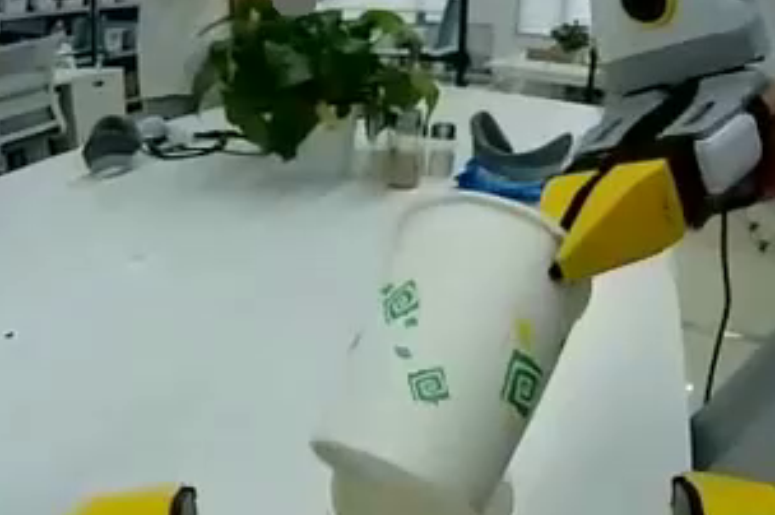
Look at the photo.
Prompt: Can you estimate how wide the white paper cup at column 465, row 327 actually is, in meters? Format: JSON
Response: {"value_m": 0.055}

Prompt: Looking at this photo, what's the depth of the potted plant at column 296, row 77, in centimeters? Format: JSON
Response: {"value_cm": 72.1}

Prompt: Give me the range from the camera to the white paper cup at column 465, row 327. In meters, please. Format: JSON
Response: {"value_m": 0.142}

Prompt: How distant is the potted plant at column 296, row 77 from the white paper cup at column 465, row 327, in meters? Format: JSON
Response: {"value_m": 0.659}

